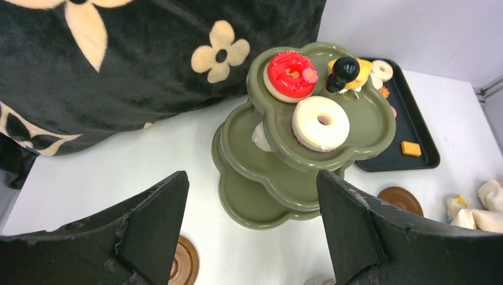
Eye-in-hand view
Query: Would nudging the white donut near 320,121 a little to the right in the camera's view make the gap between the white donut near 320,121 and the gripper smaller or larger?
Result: Larger.
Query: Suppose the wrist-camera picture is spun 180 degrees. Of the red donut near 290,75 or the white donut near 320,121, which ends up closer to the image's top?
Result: The white donut.
